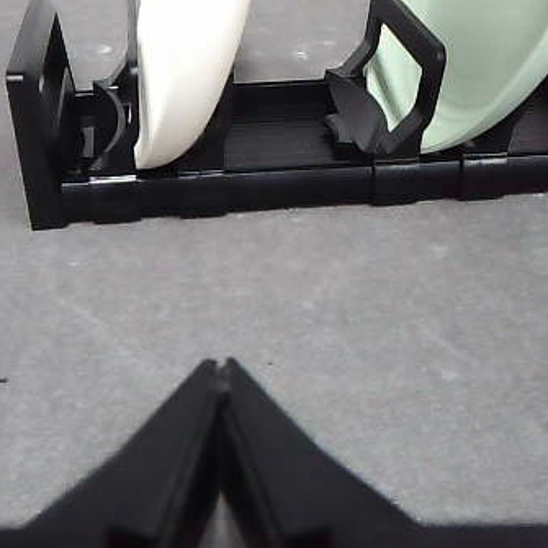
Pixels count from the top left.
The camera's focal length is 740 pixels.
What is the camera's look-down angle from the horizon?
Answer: 38 deg
